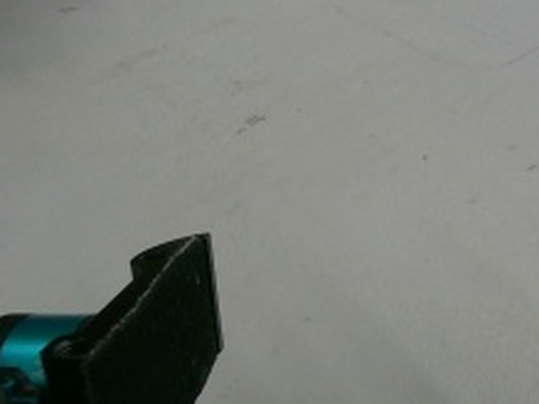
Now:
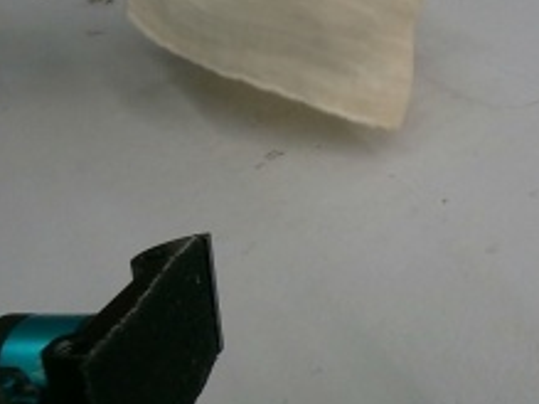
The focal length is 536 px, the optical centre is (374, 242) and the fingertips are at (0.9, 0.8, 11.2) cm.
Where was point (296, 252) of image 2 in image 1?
[280, 210]
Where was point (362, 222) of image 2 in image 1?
[345, 179]
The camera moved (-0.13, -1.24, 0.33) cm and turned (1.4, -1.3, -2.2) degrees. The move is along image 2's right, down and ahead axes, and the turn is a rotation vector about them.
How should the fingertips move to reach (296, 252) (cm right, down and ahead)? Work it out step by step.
Match in image 1: (280, 210)
Lens distortion: small
Without the rotation = (280, 210) rotated by (-1.4, 1.3, 2.2) degrees = (294, 220)
Shift in y = 220 - 252 = -32 px
Pixels from centre = 220 - 242 = -22 px
Depth = (focal length * move down - pixels from centre * move ahead) / shift = (536 * (-1.24) - (-22) * 0.33) / (-32) = (-664.64 - (-7.26)) / (-32) = -657.38 / (-32) = 20.5 cm
Right of the camera = (x - centre x) * depth / focal length = (296 - 374) * 20.5 / 536 = -3.0 cm
Down from the camera = (y - centre y) * depth / focal length = (252 - 242) * 20.5 / 536 = 0.4 cm
From the fingertips = (right, down, depth) - fingertips = (-3.0, 0.4, 20.5) - (0.9, 0.8, 11.2) = (-3.9, -0.4, 9.3) cm
Between the fingers? no
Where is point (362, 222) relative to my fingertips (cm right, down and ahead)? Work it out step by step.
Match in image 1: (345, 179)
Lens distortion: small
Without the rotation = (345, 179) rotated by (-1.4, 1.3, 2.2) degrees = (359, 191)
Shift in y = 191 - 222 = -31 px
Pixels from centre = 191 - 242 = -51 px
Depth = (focal length * move down - pixels from centre * move ahead) / shift = (536 * (-1.24) - (-51) * 0.33) / (-31) = (-664.64 - (-16.83)) / (-31) = -647.81 / (-31) = 20.9 cm
Right of the camera = (x - centre x) * depth / focal length = (362 - 374) * 20.9 / 536 = -0.5 cm
Down from the camera = (y - centre y) * depth / focal length = (222 - 242) * 20.9 / 536 = -0.8 cm
From the fingertips = (right, down, depth) - fingertips = (-0.5, -0.8, 20.9) - (0.9, 0.8, 11.2) = (-1.4, -1.6, 9.7) cm
Between the fingers? no
